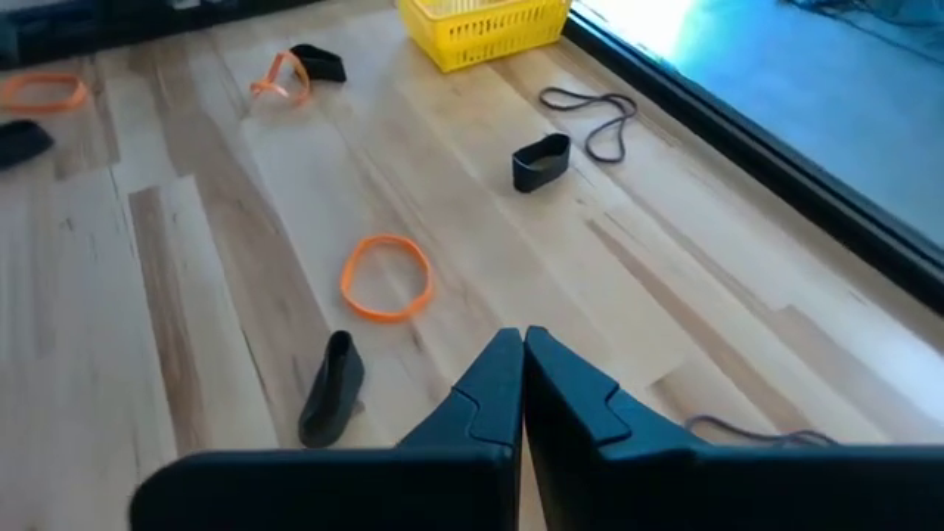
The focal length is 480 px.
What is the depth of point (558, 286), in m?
0.295
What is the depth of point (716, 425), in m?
0.244
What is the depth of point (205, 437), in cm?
23.5
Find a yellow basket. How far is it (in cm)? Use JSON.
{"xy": [469, 31], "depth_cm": 40.8}
